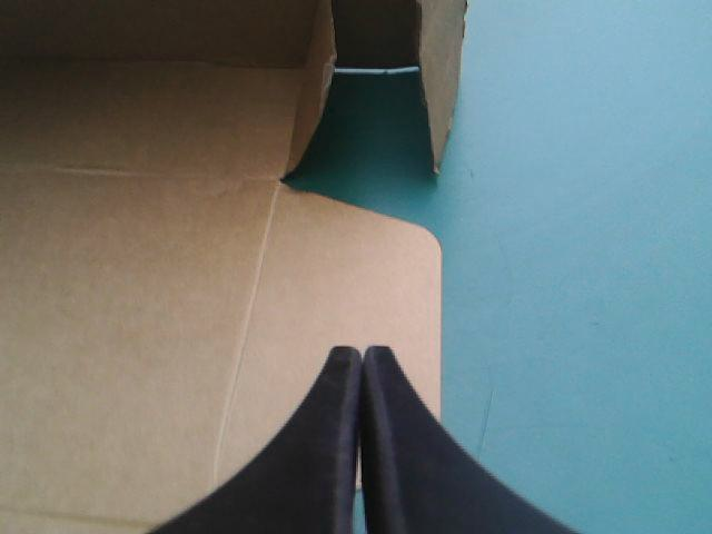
For this image, determine the depth of point (703,458).
=> That's 0.224 m.
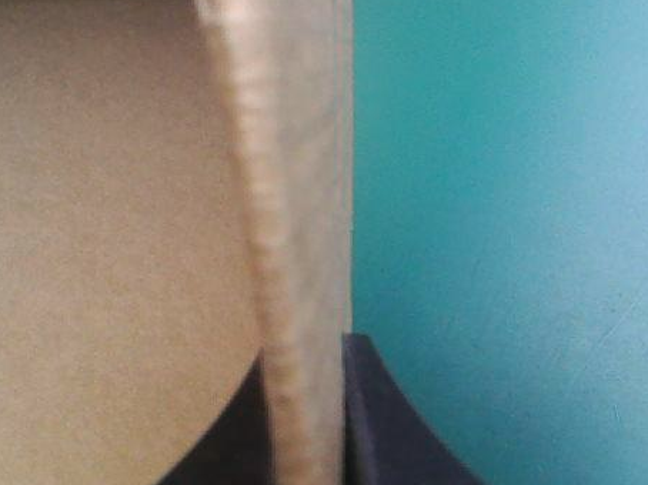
For this image, determine the depth of point (490,106).
=> That's 0.458 m.
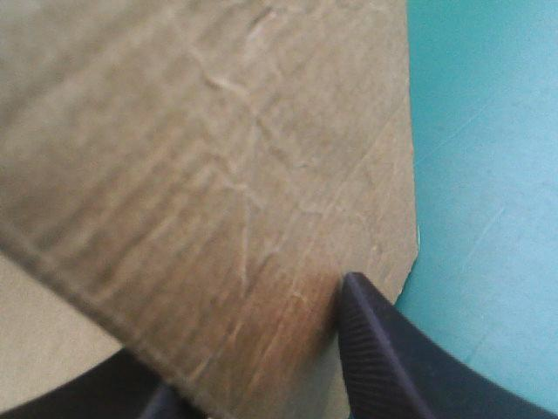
For this image, determine the depth of point (214,365).
=> That's 0.076 m.
